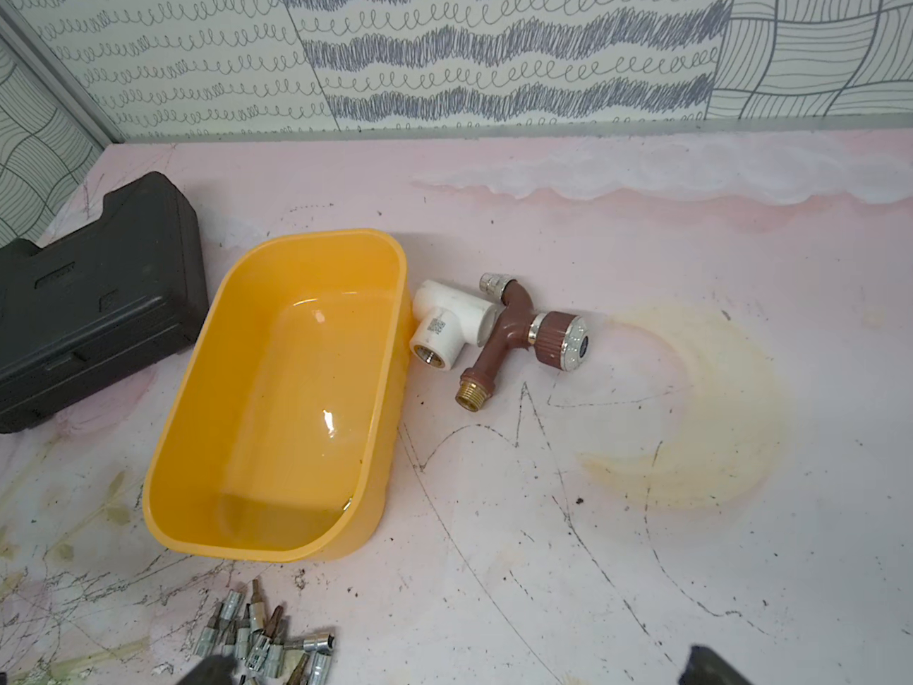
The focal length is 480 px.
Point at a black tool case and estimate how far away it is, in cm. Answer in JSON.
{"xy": [74, 310], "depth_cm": 42.3}
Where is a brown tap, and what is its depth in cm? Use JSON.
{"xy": [554, 333], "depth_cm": 33.5}
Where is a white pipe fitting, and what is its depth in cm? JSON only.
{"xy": [455, 316], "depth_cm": 36.5}
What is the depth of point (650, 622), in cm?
27.9
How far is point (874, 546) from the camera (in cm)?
27.0
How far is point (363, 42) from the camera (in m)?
0.49
